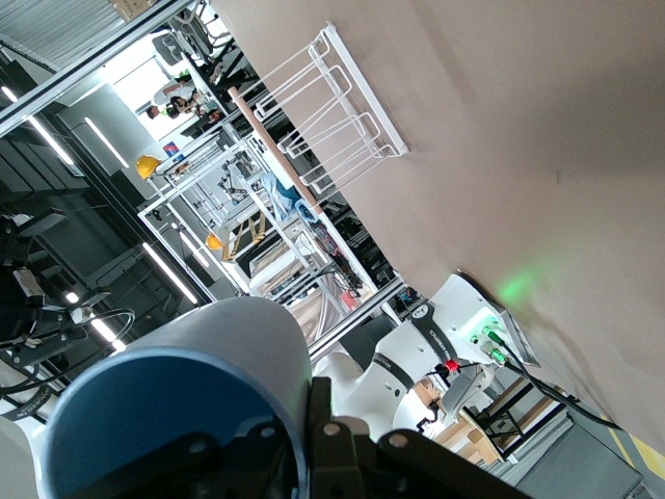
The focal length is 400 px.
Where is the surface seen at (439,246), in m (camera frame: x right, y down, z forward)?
(0.230, -0.009, 0.891)

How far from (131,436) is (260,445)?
0.072 m

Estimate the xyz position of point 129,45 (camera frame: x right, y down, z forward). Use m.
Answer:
(-0.621, -0.622, 1.203)

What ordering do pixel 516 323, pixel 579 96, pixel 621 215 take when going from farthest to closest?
pixel 516 323, pixel 621 215, pixel 579 96

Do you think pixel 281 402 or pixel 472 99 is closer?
pixel 281 402

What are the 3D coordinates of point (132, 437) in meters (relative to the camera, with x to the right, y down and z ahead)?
(-0.078, 0.071, 0.153)

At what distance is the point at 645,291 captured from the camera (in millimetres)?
395

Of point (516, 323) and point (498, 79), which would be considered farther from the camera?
point (516, 323)

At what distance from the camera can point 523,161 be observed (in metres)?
0.430

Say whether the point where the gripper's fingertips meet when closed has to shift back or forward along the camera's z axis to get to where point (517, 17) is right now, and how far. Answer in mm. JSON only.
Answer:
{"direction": "forward", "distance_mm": 151}

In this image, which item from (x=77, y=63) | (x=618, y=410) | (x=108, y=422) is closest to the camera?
(x=108, y=422)

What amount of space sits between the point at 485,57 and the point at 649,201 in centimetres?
18.9

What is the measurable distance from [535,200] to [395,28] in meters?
0.259

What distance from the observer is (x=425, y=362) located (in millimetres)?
823

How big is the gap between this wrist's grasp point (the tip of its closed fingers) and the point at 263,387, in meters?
0.054

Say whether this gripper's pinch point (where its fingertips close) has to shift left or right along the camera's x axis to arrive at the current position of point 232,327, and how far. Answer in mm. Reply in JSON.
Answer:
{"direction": "left", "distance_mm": 24}

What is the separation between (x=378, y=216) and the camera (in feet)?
3.927

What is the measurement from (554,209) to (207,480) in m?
0.444

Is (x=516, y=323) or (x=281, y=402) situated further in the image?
(x=516, y=323)

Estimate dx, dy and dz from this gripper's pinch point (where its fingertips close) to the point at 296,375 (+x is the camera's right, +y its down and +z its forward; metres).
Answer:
(-0.003, -0.016, -0.024)

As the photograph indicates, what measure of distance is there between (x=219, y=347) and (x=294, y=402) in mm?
28

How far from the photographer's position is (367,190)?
1.119 m

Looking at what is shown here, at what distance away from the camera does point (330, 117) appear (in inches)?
36.51

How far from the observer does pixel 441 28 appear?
403mm

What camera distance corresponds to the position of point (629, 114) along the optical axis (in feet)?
0.943

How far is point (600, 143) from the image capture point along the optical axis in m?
0.327

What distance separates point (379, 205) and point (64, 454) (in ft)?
3.361
